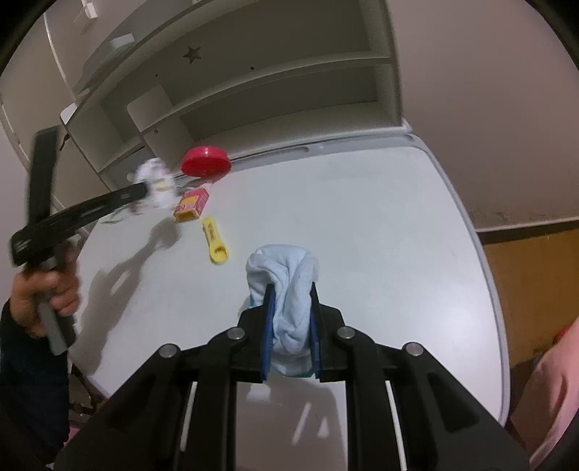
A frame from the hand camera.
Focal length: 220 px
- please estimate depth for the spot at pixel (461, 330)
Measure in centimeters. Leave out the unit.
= 12.0
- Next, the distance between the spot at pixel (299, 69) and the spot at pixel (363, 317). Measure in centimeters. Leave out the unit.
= 32.0
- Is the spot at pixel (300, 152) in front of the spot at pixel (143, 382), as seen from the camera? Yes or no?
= No
